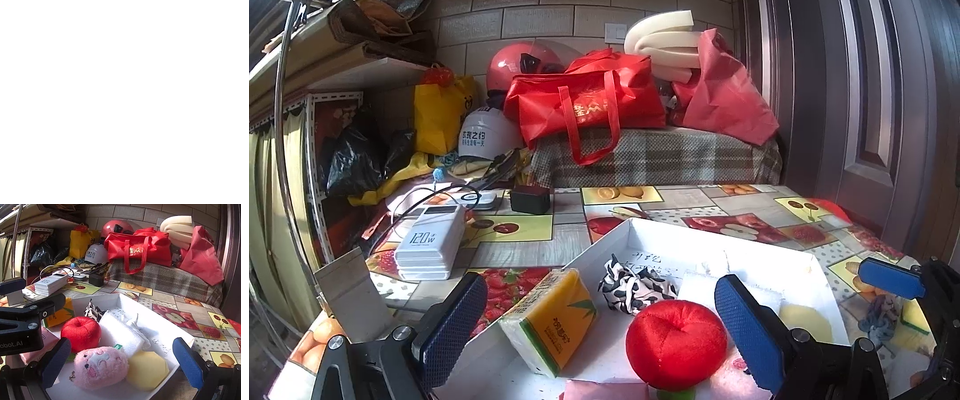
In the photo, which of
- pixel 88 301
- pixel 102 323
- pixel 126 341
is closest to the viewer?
pixel 126 341

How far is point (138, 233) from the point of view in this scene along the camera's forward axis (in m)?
0.664

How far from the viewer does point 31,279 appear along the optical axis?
85.9cm

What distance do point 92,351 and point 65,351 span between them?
55mm

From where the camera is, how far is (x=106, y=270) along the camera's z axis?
789 mm

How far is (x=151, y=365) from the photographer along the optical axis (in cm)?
15.1

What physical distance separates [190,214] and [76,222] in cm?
95.0

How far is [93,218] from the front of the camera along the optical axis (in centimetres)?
91.2

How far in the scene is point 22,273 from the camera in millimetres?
765

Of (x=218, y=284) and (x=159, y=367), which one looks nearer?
(x=159, y=367)

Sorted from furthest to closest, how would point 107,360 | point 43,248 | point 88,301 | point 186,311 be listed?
point 43,248
point 186,311
point 88,301
point 107,360

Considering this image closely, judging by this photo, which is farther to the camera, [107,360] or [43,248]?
[43,248]

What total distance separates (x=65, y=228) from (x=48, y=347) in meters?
1.127

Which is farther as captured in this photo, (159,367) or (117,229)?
(117,229)

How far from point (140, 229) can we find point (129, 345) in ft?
2.734

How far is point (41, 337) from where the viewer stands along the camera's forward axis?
0.231 feet

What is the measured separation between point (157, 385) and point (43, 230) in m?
1.250

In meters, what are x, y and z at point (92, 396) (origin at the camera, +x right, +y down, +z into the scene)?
(-0.036, 0.120, 0.117)

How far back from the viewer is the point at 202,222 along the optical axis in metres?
0.686

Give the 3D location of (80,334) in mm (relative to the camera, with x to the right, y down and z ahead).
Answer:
(-56, 44, 158)

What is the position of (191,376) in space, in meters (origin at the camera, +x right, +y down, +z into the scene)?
(0.052, 0.054, 0.065)

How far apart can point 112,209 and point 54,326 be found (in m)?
1.073

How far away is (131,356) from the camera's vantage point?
0.166 m
